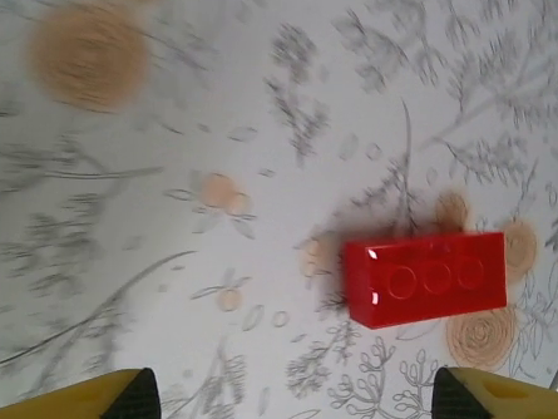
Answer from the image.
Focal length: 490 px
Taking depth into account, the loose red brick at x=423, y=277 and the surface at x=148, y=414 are 13 cm apart.
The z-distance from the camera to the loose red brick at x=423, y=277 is 19 cm.
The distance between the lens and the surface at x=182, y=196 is 18 cm.
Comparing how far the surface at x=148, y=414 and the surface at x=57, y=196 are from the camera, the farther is the surface at x=57, y=196.
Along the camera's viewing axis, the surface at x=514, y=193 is 23 cm out.
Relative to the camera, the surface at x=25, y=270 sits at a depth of 17 cm.
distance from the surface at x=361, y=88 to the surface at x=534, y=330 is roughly 14 cm
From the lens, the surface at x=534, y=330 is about 23 cm away.
